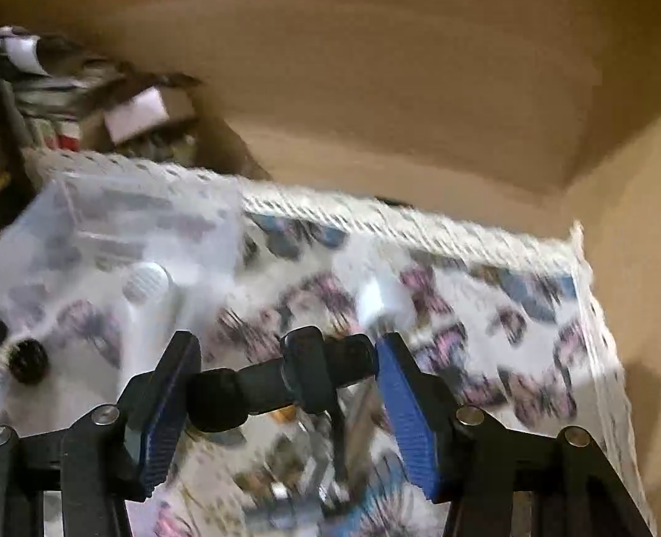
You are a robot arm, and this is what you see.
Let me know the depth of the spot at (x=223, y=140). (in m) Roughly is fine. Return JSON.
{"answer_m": 0.41}
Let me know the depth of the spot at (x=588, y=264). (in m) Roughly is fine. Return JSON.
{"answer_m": 0.29}
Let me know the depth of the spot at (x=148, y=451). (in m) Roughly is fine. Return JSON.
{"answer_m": 0.07}
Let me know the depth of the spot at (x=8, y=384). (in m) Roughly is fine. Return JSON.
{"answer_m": 0.19}
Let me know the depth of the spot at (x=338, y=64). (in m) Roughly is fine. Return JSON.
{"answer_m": 0.34}
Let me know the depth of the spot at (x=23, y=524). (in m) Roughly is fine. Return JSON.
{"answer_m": 0.04}
